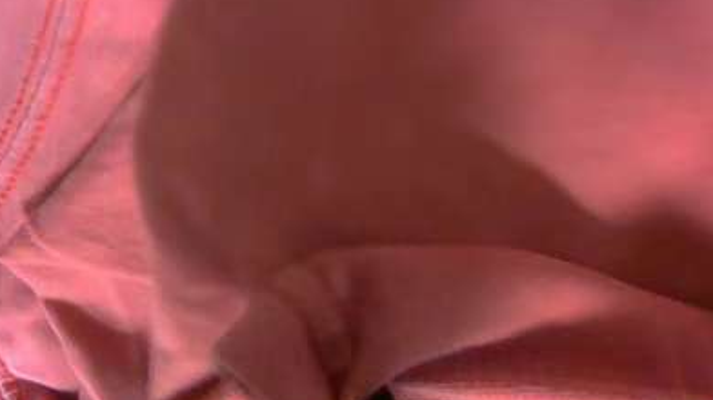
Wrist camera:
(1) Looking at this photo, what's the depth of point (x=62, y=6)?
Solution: I'd say 118 millimetres.
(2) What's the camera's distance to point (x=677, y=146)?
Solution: Roughly 128 millimetres from the viewpoint.
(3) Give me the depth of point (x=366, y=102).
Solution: Around 124 millimetres.
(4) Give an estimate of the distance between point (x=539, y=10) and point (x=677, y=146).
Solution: That's roughly 43 millimetres.
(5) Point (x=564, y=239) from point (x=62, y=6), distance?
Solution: 118 millimetres
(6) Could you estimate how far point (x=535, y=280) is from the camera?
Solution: About 133 millimetres.
